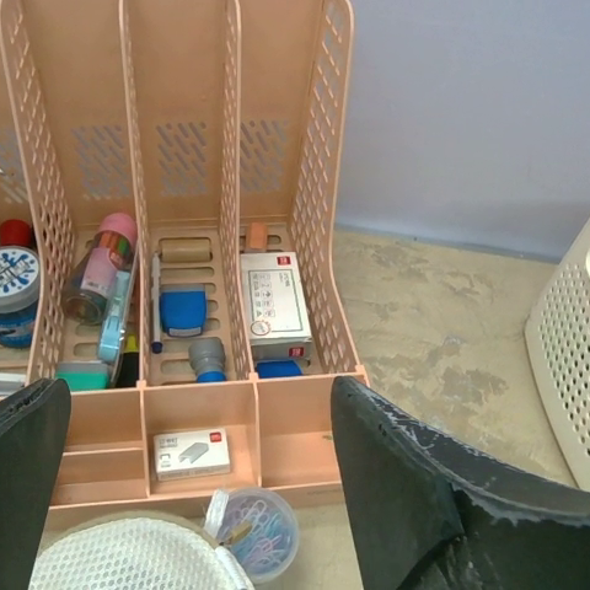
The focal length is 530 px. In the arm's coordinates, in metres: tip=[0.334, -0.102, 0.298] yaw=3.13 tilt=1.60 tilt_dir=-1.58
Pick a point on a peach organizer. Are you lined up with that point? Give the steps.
Peach organizer: at (85, 110)
Where the gripper would land if it went straight down: (191, 571)
Gap right in the picture ≈ -0.112 m
Gap up in the picture ≈ 0.368 m
Picture right, in the arm's axes = (cos(yaw), sin(yaw)) = (cos(3.13), sin(3.13)) = (-1.000, 0.012)
Picture up, in the arm's axes = (-sin(yaw), cos(yaw)) = (-0.012, -1.000)
Move = gap right × picture right + gap up × picture up = -0.112 × (-1.000, 0.012) + 0.368 × (-0.012, -1.000) = (0.108, -0.369) m
New position = tip + move = (0.334, -0.102) + (0.108, -0.369) = (0.442, -0.471) m
Distance to move = √(0.108² + (-0.369)²) = 0.384 m
Lined up (within 0.02 m)? 0.384 ≥ 0.02, so no
